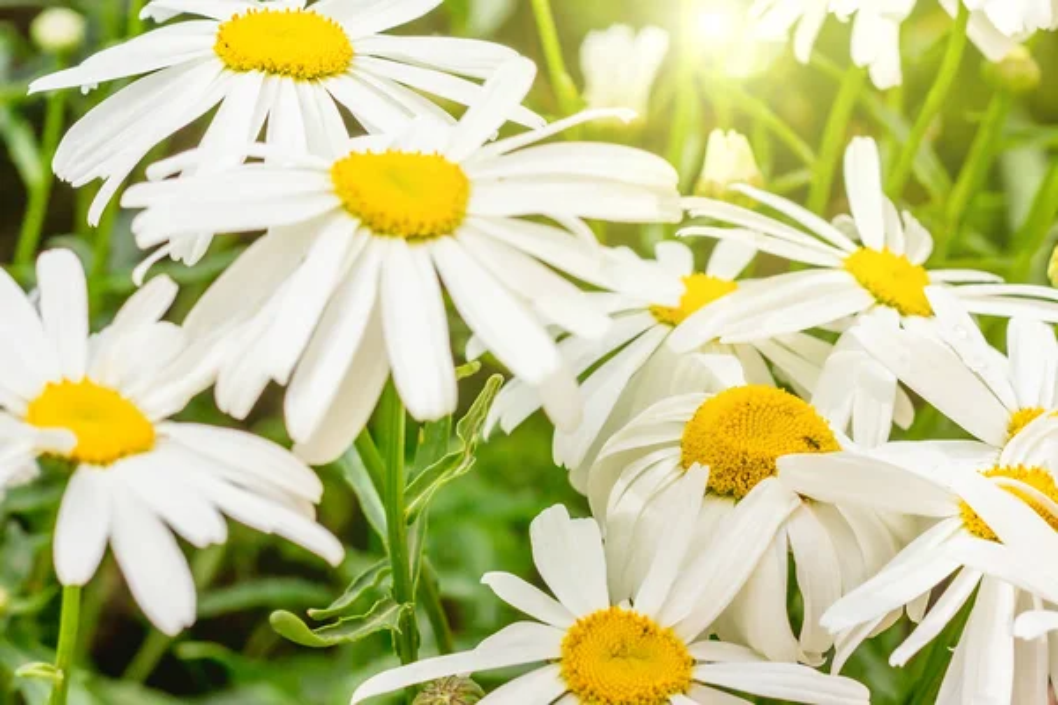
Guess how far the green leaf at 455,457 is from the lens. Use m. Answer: 0.348 m
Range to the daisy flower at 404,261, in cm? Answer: 30.7 cm
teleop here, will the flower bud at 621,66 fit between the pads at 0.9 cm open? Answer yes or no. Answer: no
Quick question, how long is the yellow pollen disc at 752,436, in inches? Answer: 1.0 in
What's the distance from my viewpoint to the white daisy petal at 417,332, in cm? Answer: 29.9 cm
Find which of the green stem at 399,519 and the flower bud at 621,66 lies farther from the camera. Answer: the flower bud
